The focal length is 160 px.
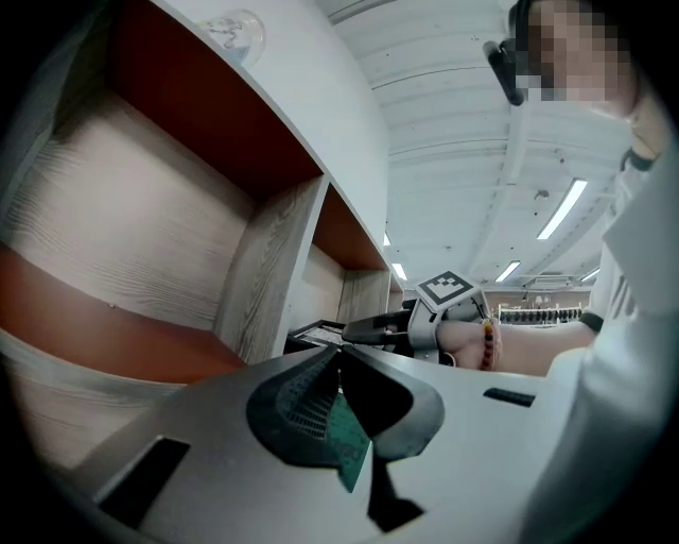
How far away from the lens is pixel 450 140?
115.8 centimetres

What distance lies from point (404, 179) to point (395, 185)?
0.158m

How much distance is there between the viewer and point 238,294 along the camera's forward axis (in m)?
0.161

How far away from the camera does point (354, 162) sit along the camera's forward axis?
54.0cm

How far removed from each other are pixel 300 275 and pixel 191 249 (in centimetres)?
14.7

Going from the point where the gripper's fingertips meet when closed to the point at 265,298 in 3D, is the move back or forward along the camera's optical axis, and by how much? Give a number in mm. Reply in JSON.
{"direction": "forward", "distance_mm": 25}

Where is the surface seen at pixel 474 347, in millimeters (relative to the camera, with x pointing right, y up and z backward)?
(141, -80, -127)

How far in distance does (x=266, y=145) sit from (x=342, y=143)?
0.449 metres

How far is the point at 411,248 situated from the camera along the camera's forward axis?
3258 millimetres

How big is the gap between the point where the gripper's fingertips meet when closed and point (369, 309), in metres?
0.298

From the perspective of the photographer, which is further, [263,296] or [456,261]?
[456,261]

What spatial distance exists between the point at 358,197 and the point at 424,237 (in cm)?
277.0

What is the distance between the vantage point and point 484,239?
2341 mm

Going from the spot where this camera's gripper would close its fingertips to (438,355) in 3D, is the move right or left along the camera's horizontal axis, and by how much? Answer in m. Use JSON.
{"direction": "right", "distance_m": 0.098}

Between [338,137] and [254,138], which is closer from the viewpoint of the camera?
[254,138]

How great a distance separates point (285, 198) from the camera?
0.184 m

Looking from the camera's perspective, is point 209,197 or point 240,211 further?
point 240,211

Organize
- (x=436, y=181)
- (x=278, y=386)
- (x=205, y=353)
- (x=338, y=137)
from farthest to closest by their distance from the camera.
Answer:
(x=436, y=181) → (x=338, y=137) → (x=205, y=353) → (x=278, y=386)

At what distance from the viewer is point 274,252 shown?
152mm

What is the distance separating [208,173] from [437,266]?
4.460 meters

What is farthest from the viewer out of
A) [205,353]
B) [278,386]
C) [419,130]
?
[419,130]

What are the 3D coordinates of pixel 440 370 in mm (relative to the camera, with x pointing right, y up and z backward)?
(50, -48, -63)

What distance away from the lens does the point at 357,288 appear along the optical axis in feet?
1.428

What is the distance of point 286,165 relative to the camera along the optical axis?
0.508 ft

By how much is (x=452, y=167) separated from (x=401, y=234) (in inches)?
61.33

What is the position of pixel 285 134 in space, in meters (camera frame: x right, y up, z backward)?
(-0.049, 0.128, -0.119)

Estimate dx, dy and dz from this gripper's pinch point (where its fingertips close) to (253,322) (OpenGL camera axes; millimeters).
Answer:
(-86, 7, -23)
